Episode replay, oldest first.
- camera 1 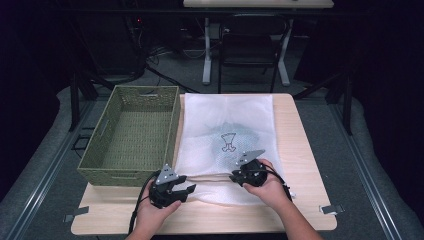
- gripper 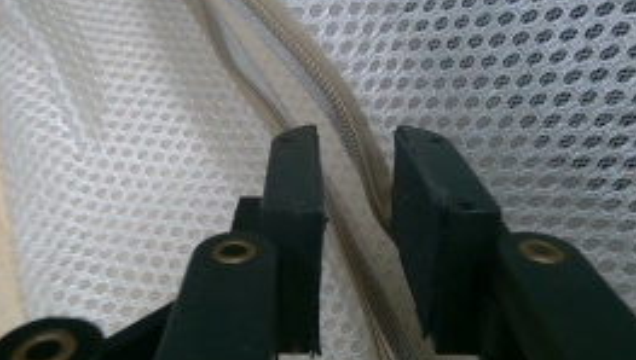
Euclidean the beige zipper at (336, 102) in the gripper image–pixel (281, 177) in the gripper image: 5.7 cm.
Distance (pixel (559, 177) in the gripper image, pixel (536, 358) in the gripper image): 6.3 cm.
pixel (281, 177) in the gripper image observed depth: 8.5 cm.
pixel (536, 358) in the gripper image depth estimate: 6.0 cm.
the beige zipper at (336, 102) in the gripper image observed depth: 13.8 cm.
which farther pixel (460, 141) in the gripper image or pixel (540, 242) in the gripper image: Pixel (460, 141) in the gripper image.
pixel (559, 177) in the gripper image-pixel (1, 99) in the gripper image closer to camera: Pixel (559, 177) in the gripper image.
